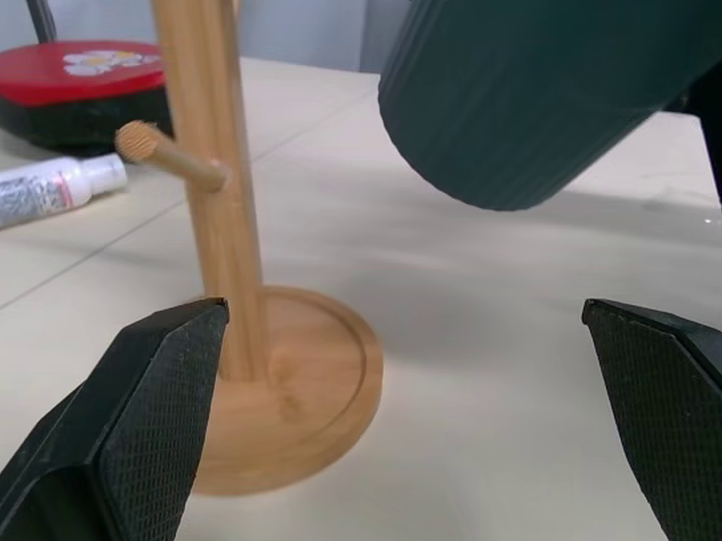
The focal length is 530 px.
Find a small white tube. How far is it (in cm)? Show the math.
Position in the image: (21, 196)
Endpoints: (20, 167), (33, 220)
Apparent size = √((33 - 20)² + (220 - 167)²) = 55 px
Actual size ≈ 3.7 cm
Depth = focal length × actual size / apparent size = 530 × 3.7 / 55 = 35.7 cm
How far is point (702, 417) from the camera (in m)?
0.068
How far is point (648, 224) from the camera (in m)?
0.397
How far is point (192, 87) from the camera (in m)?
0.161
